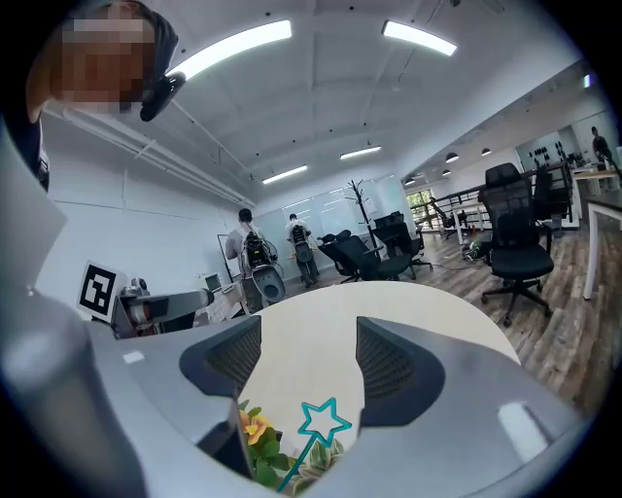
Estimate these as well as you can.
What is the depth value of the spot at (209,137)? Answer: approx. 7.3 feet
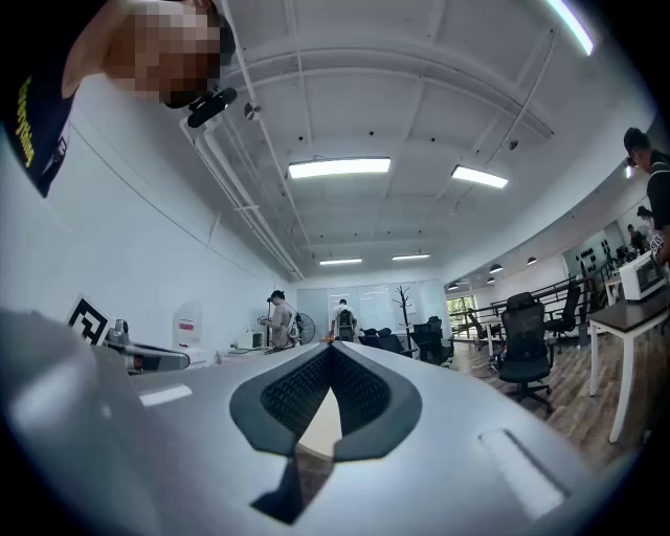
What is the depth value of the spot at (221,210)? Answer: approx. 7.1 feet
